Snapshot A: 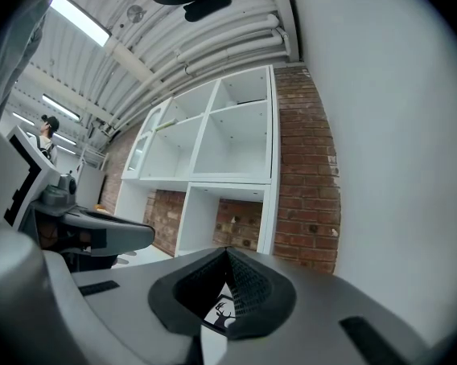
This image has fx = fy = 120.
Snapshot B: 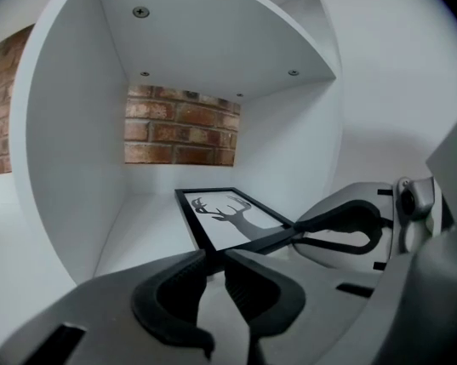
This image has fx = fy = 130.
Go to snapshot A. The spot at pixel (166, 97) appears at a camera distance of 135.5 centimetres.
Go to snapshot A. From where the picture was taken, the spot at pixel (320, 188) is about 50.3 centimetres away.
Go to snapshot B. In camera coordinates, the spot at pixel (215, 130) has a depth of 37.1 centimetres.
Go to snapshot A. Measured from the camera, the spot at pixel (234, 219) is 63.0 centimetres away.
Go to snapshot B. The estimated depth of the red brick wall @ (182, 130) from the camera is 32.4 centimetres.
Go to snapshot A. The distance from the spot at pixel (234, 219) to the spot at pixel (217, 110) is 53.4 centimetres.
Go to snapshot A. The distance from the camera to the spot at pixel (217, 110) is 48.0 centimetres.
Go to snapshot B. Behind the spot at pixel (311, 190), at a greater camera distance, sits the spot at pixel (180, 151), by 16.9 centimetres.
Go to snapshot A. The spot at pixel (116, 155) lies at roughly 189.4 centimetres from the camera.
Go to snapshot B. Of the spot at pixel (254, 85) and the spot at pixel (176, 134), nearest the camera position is the spot at pixel (254, 85).
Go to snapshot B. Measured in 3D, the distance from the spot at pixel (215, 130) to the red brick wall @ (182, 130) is 9.7 centimetres.
